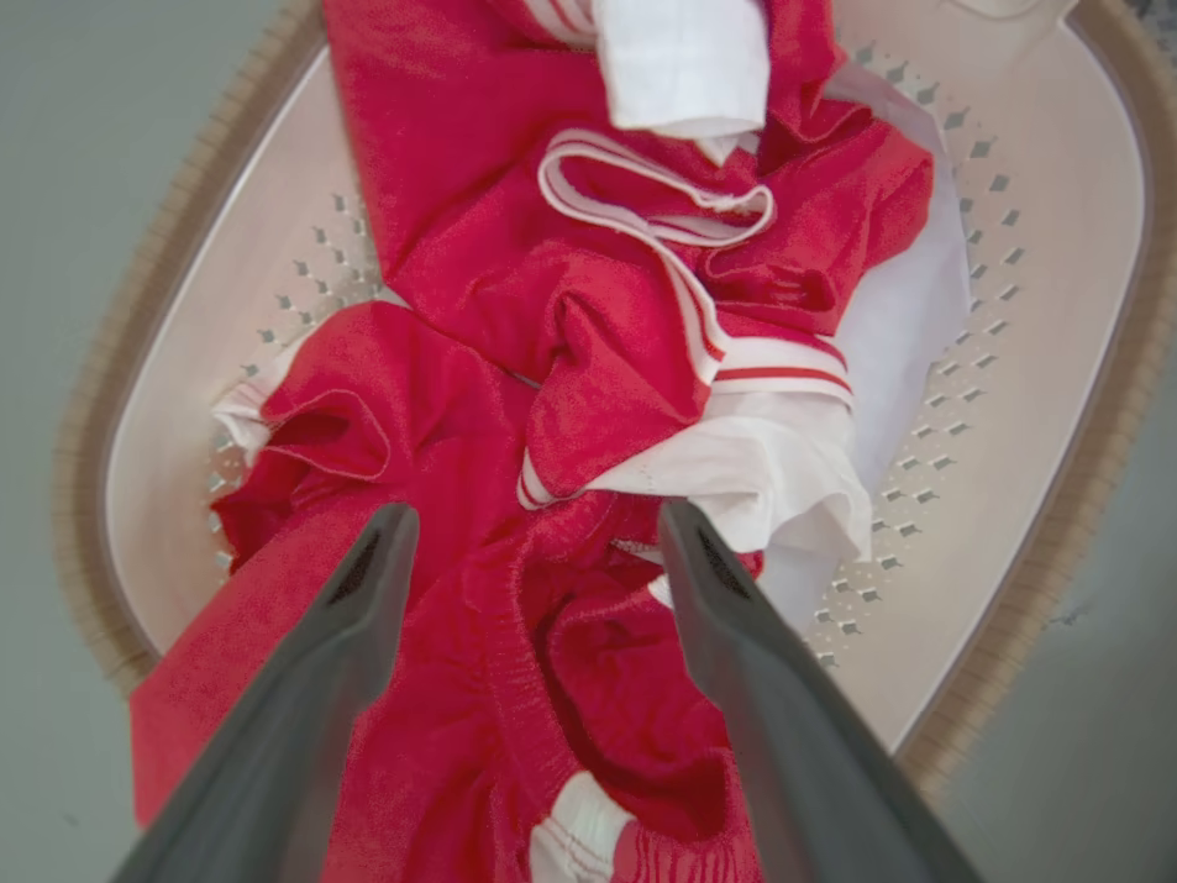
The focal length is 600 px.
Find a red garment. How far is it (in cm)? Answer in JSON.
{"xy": [550, 292], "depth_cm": 18.6}
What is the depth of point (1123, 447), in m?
0.14
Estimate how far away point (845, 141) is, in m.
0.20
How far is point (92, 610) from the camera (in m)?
0.14
